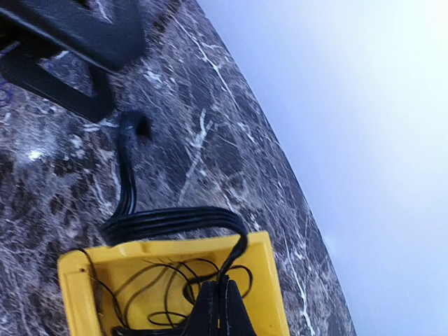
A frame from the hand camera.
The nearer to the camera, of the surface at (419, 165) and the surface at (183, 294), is the surface at (183, 294).
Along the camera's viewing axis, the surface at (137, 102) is 11.3 inches out.
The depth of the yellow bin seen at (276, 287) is 7.8 inches.
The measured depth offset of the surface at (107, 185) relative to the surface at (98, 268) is 1.6 inches.
